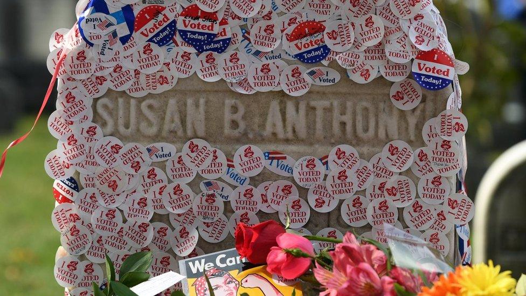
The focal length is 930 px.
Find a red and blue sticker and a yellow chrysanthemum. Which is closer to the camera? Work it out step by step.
Red and blue sticker: pixel (433, 69), depth ≈ 113.5 cm
Yellow chrysanthemum: pixel (485, 281), depth ≈ 88.7 cm
Compare the depths: 88.7 < 113.5
Closer to the camera: yellow chrysanthemum
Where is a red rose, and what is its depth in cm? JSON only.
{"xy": [257, 240], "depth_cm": 105.3}
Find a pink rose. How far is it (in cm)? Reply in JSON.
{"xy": [286, 259], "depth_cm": 99.4}
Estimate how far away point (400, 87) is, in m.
1.154
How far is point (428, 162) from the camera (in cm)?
116.7
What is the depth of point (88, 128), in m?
1.173
